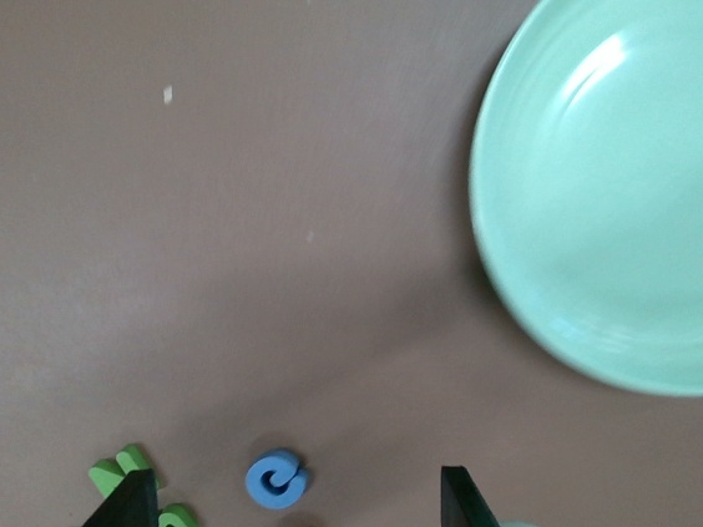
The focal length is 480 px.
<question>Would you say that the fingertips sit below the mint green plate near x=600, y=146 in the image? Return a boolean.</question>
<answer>True</answer>
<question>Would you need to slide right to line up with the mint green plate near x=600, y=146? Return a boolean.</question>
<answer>True</answer>
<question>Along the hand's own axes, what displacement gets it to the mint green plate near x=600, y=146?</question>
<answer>Right 13.4 cm, up 12.3 cm and forward 6.7 cm</answer>
